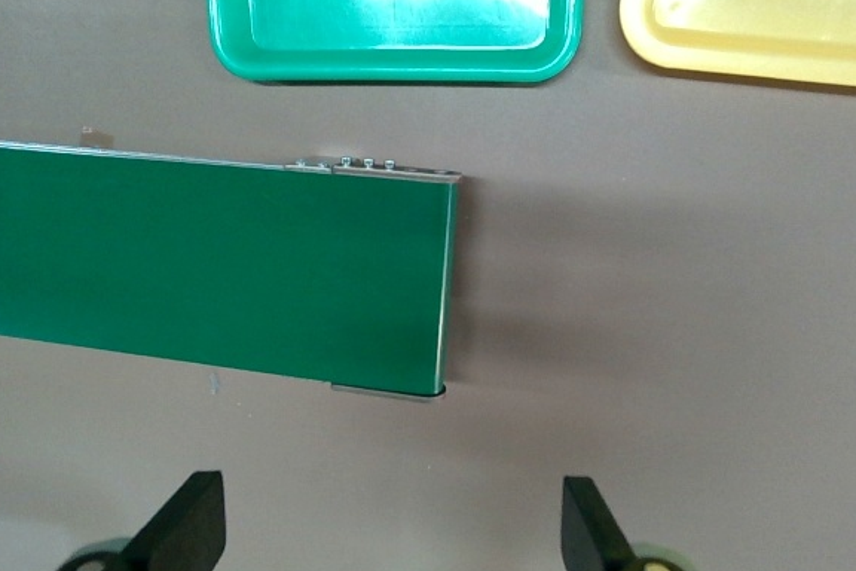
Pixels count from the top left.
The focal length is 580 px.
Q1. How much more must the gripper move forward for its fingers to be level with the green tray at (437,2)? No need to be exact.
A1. 10 inches in the pointing direction.

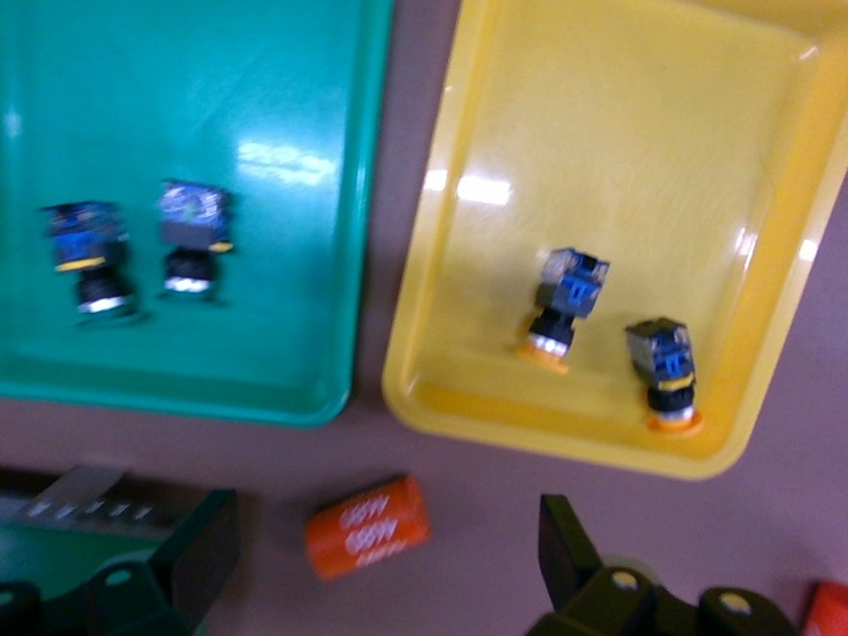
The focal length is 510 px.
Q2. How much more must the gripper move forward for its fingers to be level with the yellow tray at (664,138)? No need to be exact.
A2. 8 inches in the pointing direction.

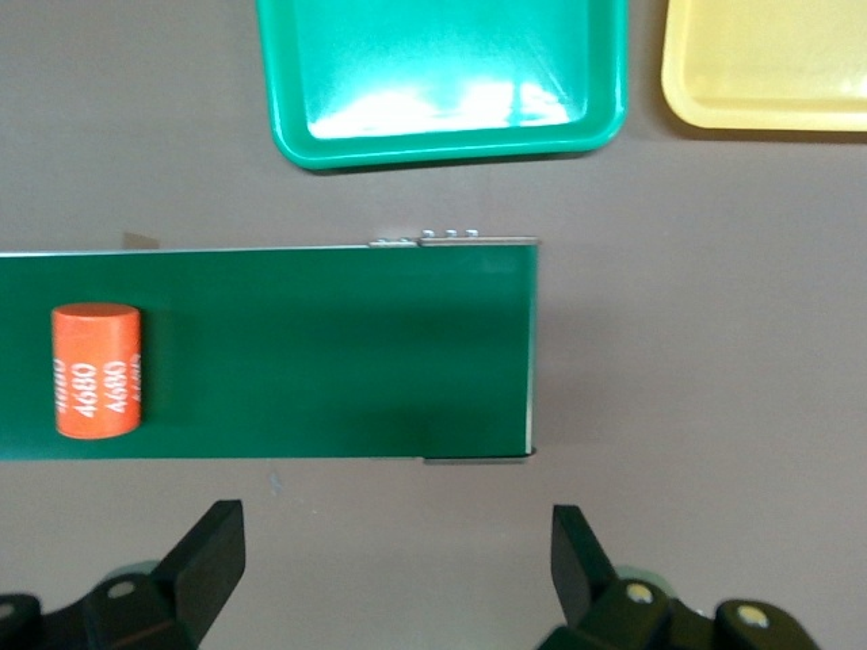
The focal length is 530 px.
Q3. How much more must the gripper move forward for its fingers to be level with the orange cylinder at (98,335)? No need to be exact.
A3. 7 inches in the pointing direction.

